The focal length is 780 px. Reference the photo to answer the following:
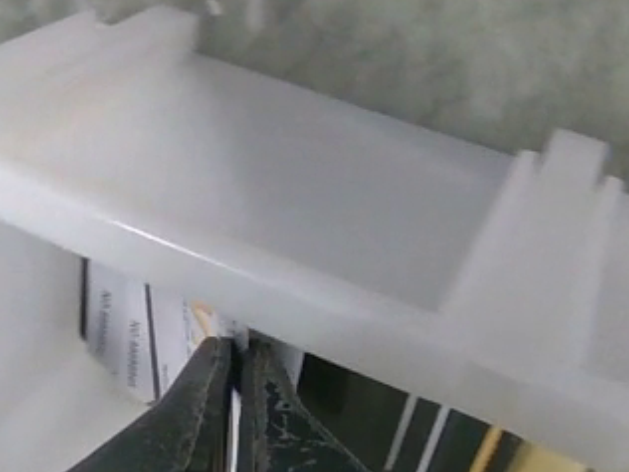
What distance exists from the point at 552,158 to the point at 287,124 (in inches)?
2.02

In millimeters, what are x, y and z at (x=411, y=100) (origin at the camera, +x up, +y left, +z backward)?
(28, -20, -167)

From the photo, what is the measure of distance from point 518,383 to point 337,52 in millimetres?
95

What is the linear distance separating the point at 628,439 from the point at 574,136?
7.5cm

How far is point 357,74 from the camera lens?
0.168m

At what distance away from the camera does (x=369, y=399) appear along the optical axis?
0.185 metres

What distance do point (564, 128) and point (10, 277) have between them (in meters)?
0.127

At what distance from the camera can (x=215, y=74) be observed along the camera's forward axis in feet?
0.565

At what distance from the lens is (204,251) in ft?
0.346

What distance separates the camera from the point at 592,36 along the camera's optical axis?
14.7cm

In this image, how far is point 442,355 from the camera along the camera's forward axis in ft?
0.316

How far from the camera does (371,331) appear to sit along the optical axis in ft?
0.325

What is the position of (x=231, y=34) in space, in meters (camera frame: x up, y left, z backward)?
(0.045, 0.019, -0.176)

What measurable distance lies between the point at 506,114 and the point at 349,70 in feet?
0.112

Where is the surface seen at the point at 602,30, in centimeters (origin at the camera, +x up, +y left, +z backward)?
(3.7, -5.2, -14.6)

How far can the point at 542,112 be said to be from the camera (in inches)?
6.18

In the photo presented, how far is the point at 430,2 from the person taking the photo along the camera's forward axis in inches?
6.12
